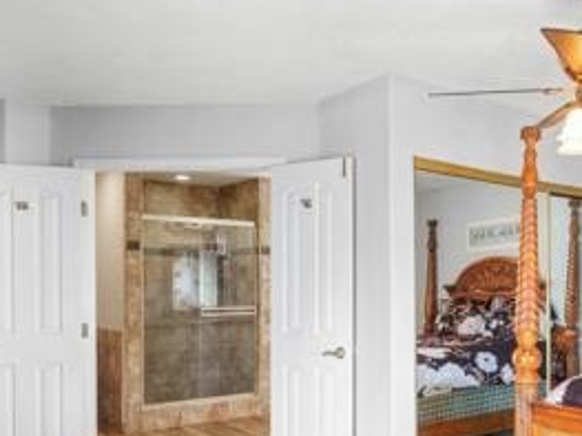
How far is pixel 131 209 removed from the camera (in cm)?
651

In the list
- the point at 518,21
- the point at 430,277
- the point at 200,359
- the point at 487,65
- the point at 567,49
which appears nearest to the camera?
the point at 567,49

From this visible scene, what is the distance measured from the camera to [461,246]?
4490mm

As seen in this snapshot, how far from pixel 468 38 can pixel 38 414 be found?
3370 millimetres

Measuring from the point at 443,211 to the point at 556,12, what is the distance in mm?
1663

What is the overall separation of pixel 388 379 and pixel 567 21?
198cm

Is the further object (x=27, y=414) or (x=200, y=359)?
(x=200, y=359)

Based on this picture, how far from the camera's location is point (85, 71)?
4174mm

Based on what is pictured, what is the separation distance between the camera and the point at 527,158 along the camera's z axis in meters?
3.54

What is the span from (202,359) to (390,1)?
4.49 metres

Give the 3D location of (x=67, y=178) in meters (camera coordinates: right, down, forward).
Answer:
(-1.31, -0.22, 4.79)

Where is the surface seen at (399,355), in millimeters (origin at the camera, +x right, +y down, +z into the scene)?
(580, 732, 3686)

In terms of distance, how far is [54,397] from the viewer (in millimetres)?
4641

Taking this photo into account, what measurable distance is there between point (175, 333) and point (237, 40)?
144 inches

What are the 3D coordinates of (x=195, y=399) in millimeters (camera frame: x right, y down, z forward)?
(-817, 1643, 6544)

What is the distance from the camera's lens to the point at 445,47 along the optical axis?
3.38 metres

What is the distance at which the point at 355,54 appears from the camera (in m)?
3.58

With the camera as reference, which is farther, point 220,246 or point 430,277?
point 220,246

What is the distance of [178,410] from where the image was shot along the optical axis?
644 centimetres

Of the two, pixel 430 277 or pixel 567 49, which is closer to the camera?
pixel 567 49

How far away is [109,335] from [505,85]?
4216mm

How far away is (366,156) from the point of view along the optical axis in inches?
157

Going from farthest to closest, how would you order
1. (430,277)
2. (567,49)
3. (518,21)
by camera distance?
(430,277), (518,21), (567,49)
